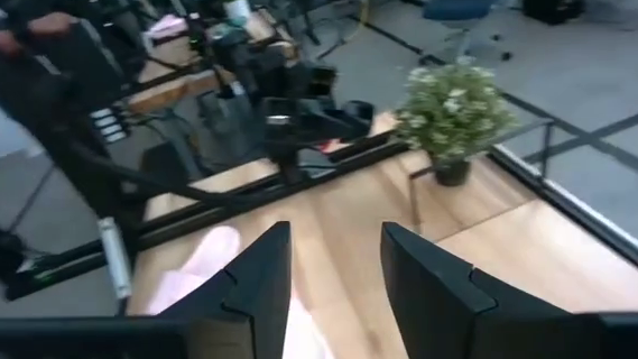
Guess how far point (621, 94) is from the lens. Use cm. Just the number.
214.2
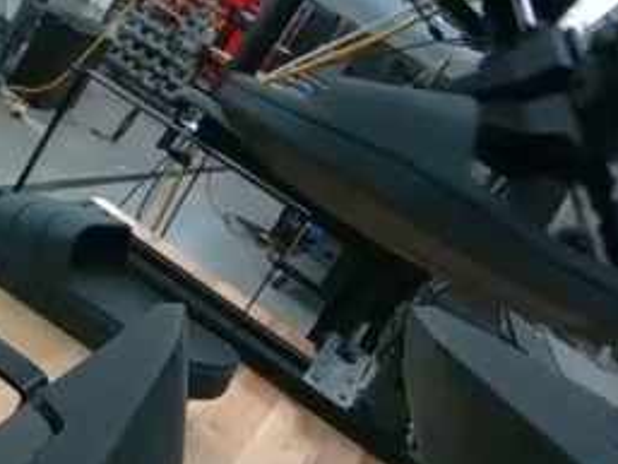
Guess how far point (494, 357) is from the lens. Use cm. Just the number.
8.9
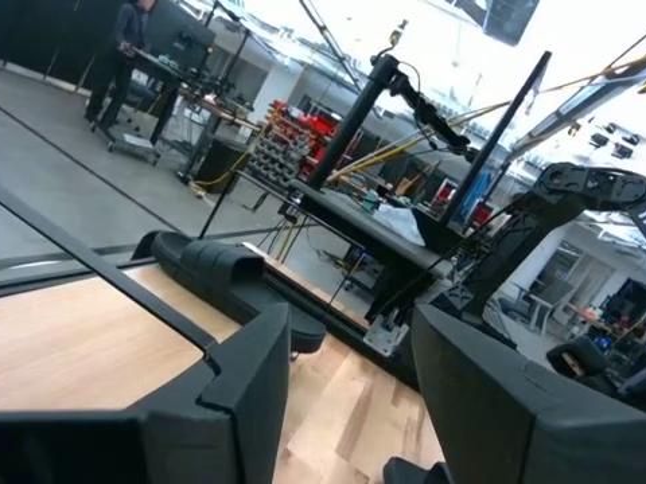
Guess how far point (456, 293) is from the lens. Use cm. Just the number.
69.2
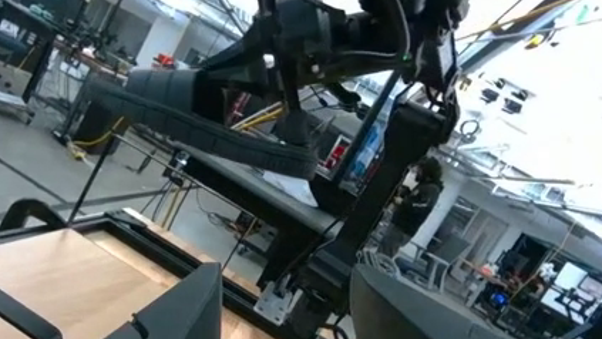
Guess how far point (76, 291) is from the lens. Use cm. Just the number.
43.8
